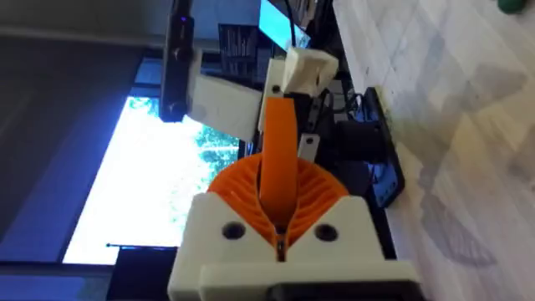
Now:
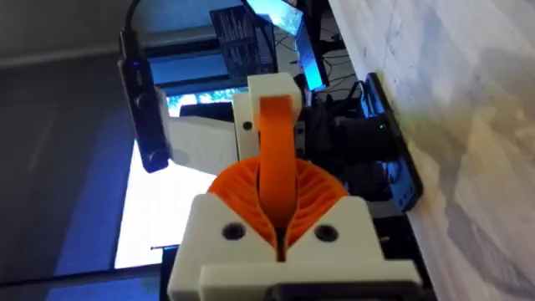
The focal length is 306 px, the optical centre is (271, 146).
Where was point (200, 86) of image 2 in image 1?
hidden
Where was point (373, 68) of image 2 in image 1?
[373, 84]
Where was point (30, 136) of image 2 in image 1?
[3, 108]
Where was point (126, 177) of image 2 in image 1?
[98, 165]
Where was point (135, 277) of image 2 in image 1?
[81, 273]
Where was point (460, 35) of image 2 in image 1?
[458, 51]
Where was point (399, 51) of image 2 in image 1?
[401, 68]
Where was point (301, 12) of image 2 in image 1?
[308, 37]
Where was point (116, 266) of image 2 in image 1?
[64, 260]
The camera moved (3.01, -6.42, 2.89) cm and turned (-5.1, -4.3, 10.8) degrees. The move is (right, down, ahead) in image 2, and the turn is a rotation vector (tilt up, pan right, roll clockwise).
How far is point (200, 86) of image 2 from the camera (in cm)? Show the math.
Same point in image 1: hidden, so can't triangulate
Estimated depth ≈ 368.7 cm
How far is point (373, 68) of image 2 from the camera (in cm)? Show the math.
Same point in image 1: (373, 84)
Lens distortion: small
With the camera's turn undone = (373, 84) rotated by (5.1, 4.3, -10.8) degrees = (385, 32)
Shift in y = 32 − 68 = -36 px
Pixels from centre = 32 − 146 = -114 px
Depth = (focal length × move down − pixels from centre × move ahead) ÷ shift = (306 × (-6.42) − (-114) × 2.89) ÷ (-36) = (-1964.52 − (-329.46)) ÷ (-36) = -1635.06 ÷ (-36) = 45.4 cm
